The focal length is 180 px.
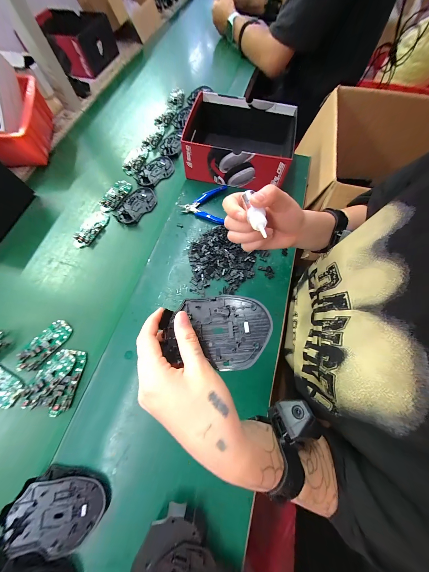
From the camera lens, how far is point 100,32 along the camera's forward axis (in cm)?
59.5

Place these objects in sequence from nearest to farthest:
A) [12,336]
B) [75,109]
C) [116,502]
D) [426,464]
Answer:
1. [426,464]
2. [116,502]
3. [12,336]
4. [75,109]

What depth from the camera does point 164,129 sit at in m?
0.540

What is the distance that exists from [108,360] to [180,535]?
0.821ft

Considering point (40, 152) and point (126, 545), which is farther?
point (40, 152)

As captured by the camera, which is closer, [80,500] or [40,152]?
[80,500]

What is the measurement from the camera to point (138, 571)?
0.741 feet

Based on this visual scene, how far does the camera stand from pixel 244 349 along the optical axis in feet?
0.582

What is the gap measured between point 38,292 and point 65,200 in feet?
0.778

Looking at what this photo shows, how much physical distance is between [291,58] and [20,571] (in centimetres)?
134.8

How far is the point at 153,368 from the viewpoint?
0.151 metres

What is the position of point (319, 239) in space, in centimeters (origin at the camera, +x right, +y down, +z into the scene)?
(16.6, -7.3, 28.9)

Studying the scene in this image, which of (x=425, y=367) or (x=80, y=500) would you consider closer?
(x=425, y=367)

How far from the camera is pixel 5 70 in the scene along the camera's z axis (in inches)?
16.18

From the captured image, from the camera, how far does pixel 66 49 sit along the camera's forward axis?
570mm

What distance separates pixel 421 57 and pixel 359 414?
2545 mm

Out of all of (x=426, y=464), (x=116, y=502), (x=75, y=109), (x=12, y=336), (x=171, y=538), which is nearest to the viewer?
(x=426, y=464)

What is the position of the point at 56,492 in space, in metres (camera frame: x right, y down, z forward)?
(-0.211, 0.276, 0.244)

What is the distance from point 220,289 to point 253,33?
3.040ft

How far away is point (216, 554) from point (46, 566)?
0.681 feet

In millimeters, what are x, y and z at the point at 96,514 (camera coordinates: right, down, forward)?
(-159, 307, 245)

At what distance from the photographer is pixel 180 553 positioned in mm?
230

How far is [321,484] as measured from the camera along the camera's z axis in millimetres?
194
